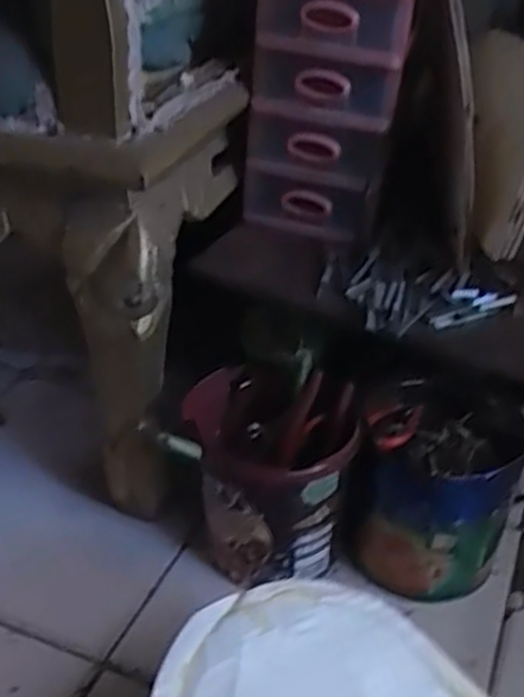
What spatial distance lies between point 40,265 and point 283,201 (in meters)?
0.33

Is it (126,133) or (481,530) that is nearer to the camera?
(126,133)

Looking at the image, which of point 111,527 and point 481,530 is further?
point 111,527

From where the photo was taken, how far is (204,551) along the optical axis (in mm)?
755

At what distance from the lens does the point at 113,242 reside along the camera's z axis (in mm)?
610

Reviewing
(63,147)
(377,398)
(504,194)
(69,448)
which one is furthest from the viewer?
(69,448)

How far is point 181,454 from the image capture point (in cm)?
72.5

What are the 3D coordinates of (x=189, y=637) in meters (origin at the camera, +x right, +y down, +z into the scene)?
(-0.047, 0.189, 0.533)

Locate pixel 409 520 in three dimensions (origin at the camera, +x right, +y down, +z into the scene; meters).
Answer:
(0.123, 0.144, 0.666)

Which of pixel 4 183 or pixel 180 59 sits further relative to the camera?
pixel 180 59

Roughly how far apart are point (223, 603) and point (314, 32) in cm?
47.9

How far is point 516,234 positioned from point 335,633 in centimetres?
34.2

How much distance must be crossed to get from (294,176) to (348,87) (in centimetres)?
9.9

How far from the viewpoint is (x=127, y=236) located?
600mm

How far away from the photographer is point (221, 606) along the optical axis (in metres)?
0.55

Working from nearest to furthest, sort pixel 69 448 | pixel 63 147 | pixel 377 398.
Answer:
pixel 63 147 → pixel 377 398 → pixel 69 448

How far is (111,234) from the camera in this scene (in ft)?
1.99

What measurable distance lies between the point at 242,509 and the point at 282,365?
144 mm

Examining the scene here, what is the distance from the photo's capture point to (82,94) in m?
0.61

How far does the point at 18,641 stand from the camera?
0.68 metres

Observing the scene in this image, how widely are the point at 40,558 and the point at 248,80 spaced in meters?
0.48

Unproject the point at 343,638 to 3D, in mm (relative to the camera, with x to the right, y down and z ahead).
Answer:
(54, 190, 527)

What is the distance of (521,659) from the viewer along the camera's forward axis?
68.1 centimetres
